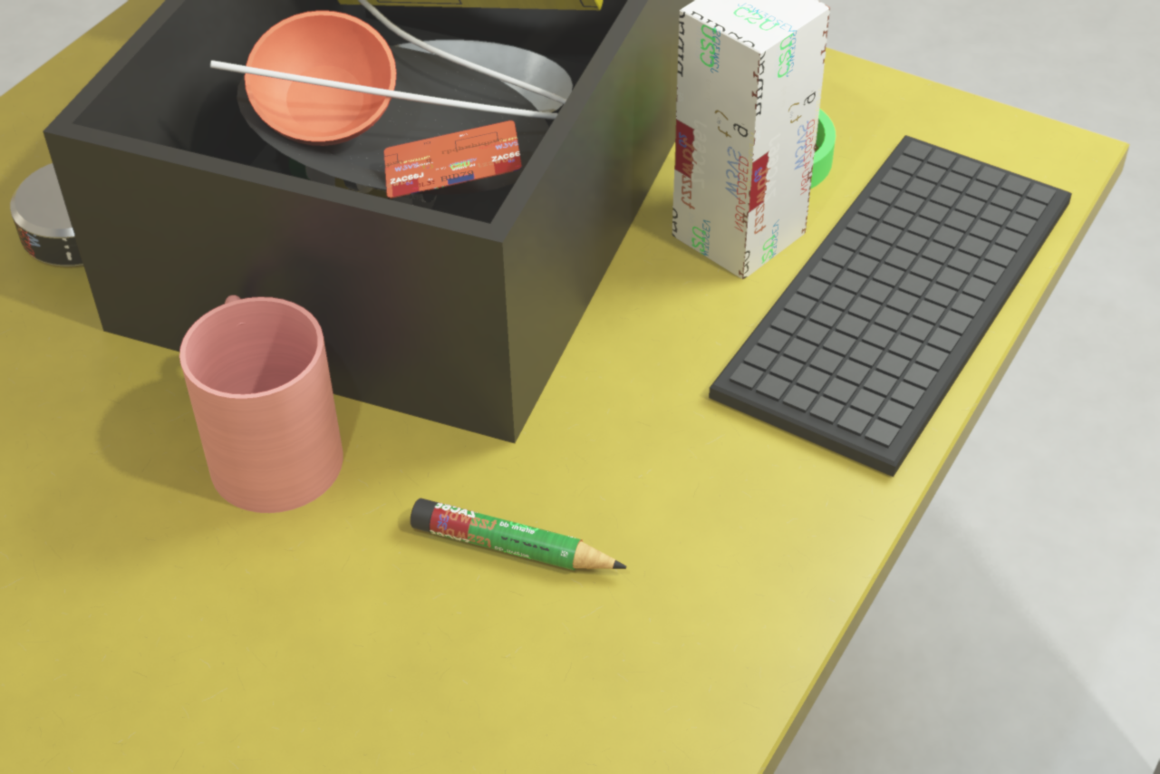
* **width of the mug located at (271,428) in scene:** 3.2 inches
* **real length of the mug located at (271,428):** 5.1 inches
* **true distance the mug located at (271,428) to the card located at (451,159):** 8.5 inches
